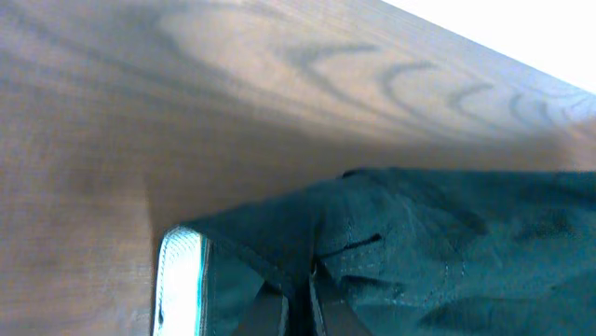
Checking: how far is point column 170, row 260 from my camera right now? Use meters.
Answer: 0.161
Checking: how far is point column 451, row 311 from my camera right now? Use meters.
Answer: 0.263
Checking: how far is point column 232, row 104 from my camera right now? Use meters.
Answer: 0.205
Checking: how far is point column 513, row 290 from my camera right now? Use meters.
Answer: 0.283
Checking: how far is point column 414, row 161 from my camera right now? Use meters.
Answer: 0.286
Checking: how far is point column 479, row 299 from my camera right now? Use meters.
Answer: 0.272
